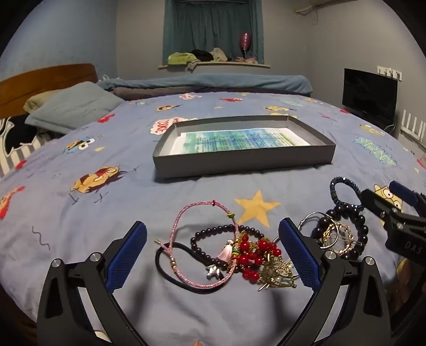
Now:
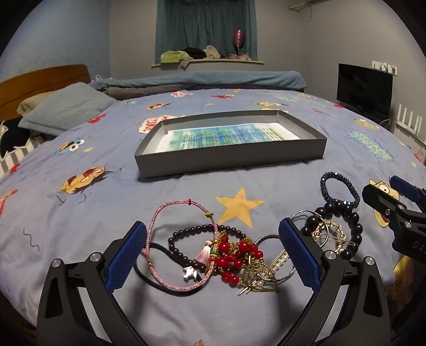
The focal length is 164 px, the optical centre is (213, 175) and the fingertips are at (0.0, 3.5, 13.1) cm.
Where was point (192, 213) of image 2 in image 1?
[213, 214]
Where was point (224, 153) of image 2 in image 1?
[240, 157]
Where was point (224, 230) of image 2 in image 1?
[244, 230]
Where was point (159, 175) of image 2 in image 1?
[177, 177]
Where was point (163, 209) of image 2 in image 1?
[187, 209]
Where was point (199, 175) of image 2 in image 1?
[217, 177]
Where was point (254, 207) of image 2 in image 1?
[271, 209]
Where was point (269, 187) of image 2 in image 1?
[284, 190]
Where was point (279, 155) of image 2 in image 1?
[291, 160]
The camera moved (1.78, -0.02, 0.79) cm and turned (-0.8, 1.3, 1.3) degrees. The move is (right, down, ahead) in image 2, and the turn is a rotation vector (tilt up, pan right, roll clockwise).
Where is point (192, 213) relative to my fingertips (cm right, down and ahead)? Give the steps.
In image 1: (213, 214)
Lens distortion: small
With the camera's turn undone = (213, 214) rotated by (0.8, -1.3, -1.3) degrees = (210, 212)
Parallax in x = 210 - 192 = 18 px
Pixels from centre = 210 - 213 = -3 px
Depth = (focal length * move right - pixels from centre * move ahead) / parallax = (164 * 1.78 - (-3) * 0.79) / 18 = (291.92 - (-2.37)) / 18 = 294.29 / 18 = 16.3 cm
Right of the camera = (x - centre x) * depth / focal length = (192 - 213) * 16.3 / 164 = -2.1 cm
Down from the camera = (y - centre y) * depth / focal length = (213 - 175) * 16.3 / 164 = 3.8 cm
Offset = (right, down, depth) - fingertips = (-2.1, 3.8, 16.3) - (0.0, 3.5, 13.1) = (-2.1, 0.3, 3.2) cm
Between the fingers? no
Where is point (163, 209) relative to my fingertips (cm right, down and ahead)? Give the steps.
In image 1: (187, 209)
Lens distortion: too large to triangulate
Depth by eye: about 16.2 cm
Right of the camera: about -5.1 cm
Down from the camera: about 3.5 cm
Offset = (right, down, depth) - fingertips = (-5.1, 3.5, 16.2) - (0.0, 3.5, 13.1) = (-5.1, 0.0, 3.1) cm
Between the fingers? no
